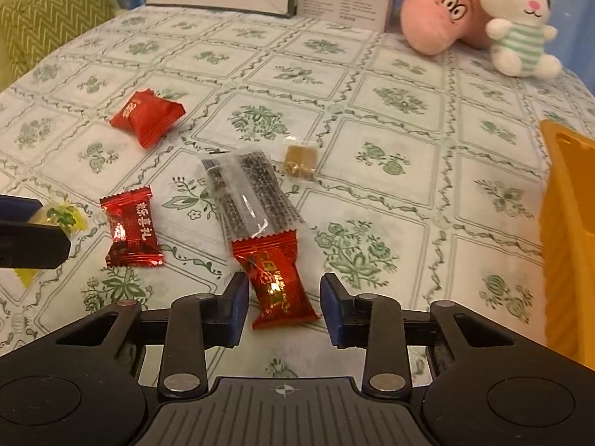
Operator: If the camera panned left, would the dark red candy @ [132, 229]'s distance from the centre of the view grow? Format: JSON
Robot: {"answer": "no"}
Operator: If you spun the picture half a turn, which of the bright red pillow pack or the red-and-gold candy @ [274, 280] would sit lower in the frame? Format: JSON
Robot: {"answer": "the bright red pillow pack"}
Operator: In a depth visualization where nearer surfaces are drawn brighter, which would appear brighter, the bright red pillow pack or the red-and-gold candy @ [274, 280]? Format: JSON
Robot: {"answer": "the red-and-gold candy"}
Operator: To place a cup beside the bright red pillow pack on the side away from the red-and-gold candy @ [274, 280], should it go left or right of the bright red pillow pack in the image? Format: JSON
Robot: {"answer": "left"}
Operator: If you crop this photo from the top edge downward, is the red-and-gold candy @ [274, 280] the last of the two to be cut away, compared with the bright red pillow pack? Format: JSON
Robot: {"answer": "yes"}
